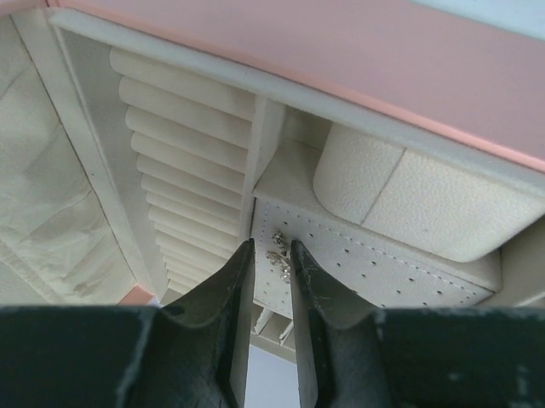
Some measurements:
Q1. Does the cushion at (409, 195) appear on the left or right relative to the tool tip?
A1. right

Q2. How far away is the tiny silvery earring at (280, 256) from the hand's fingertips?
A2. 1.6cm

